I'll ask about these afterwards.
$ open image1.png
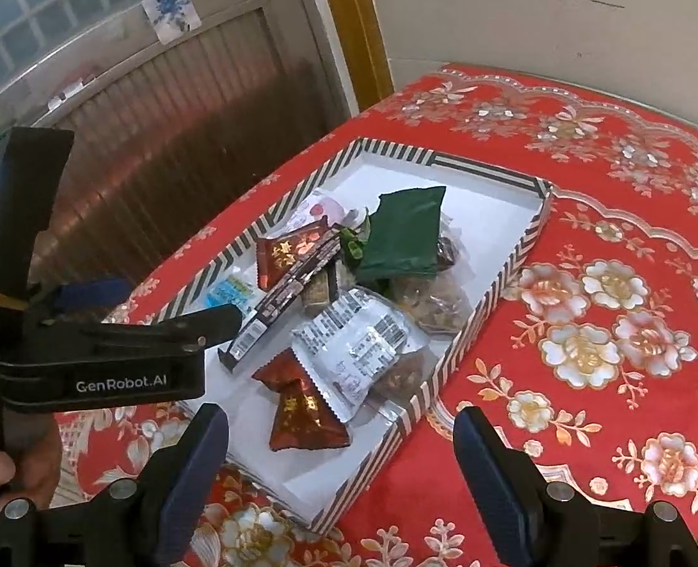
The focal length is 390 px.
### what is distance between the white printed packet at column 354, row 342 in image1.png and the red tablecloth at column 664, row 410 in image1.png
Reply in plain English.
Approximately 21.9 cm.

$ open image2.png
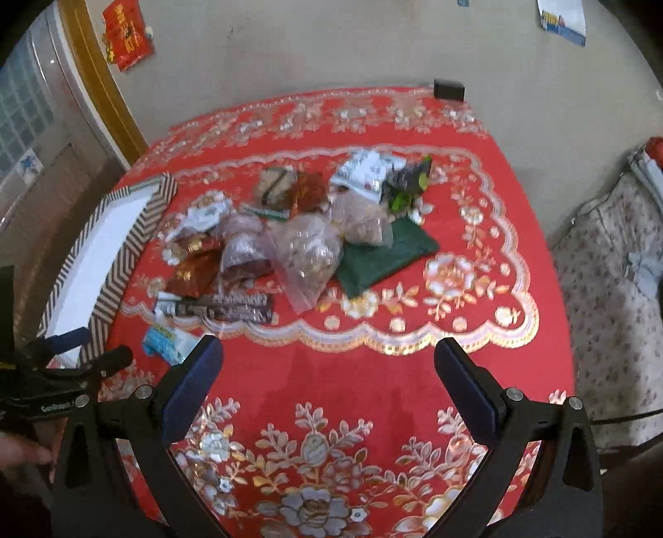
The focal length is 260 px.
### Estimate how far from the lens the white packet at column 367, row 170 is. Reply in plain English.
26.8 cm from the camera.

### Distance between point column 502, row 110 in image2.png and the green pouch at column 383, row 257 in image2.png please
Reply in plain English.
63.7 cm

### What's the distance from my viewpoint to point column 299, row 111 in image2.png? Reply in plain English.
44.1 cm or so.

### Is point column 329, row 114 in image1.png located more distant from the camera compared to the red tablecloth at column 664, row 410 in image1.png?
yes

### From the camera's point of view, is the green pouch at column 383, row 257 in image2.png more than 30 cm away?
no

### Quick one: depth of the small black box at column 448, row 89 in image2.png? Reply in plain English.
The camera is 39.0 cm from the small black box at column 448, row 89 in image2.png.

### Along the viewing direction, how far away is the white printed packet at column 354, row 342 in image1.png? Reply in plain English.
Estimated at 22.4 cm.

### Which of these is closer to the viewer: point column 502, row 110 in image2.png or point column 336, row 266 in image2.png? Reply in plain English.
Point column 336, row 266 in image2.png is closest.

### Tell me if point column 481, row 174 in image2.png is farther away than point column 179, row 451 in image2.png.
yes

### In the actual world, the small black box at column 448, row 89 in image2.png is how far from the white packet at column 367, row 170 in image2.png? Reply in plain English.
They're about 36.0 cm apart.

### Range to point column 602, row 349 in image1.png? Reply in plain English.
Point column 602, row 349 in image1.png sits about 23.6 cm away.

